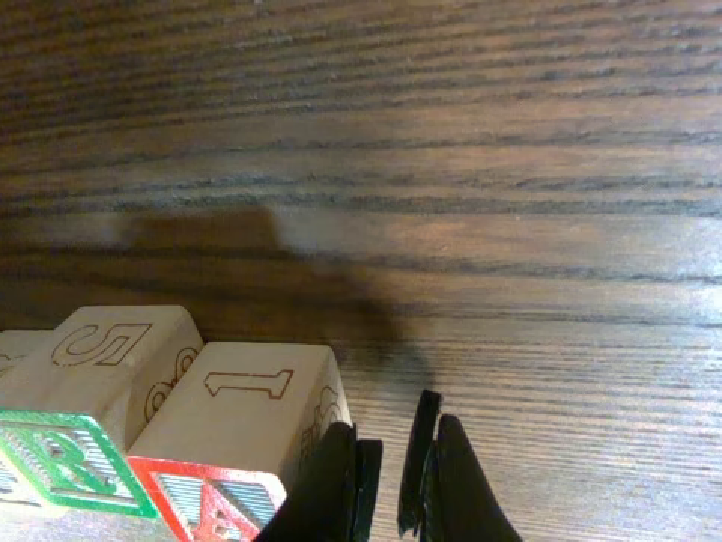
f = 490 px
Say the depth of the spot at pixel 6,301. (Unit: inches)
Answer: About 4.7 inches from the camera.
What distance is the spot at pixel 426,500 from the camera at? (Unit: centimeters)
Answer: 7.2 centimeters from the camera.
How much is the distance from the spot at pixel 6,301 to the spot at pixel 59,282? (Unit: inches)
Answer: Somewhere around 0.8 inches.
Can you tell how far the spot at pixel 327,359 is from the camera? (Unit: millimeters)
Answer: Depth: 98 millimeters.
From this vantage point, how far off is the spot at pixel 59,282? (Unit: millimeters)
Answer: That's 111 millimeters.
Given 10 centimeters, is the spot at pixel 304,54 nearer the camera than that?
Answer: yes
